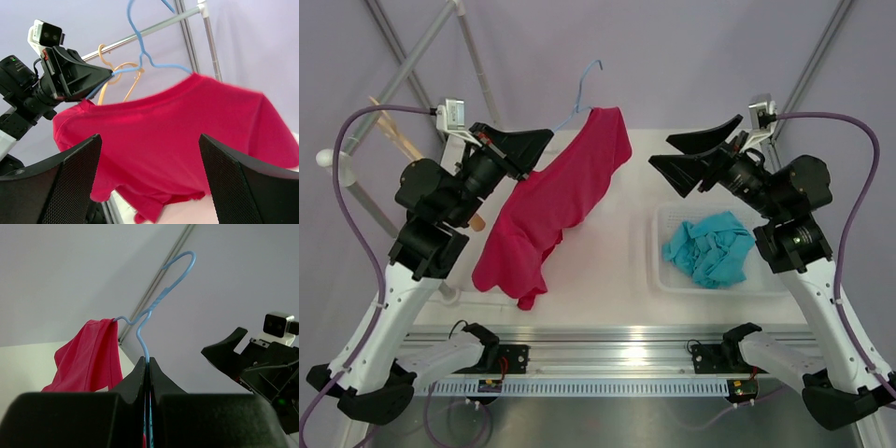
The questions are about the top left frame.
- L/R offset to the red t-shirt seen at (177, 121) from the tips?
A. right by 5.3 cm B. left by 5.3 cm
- A.
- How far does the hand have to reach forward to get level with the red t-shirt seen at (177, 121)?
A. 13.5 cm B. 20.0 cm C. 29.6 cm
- A.
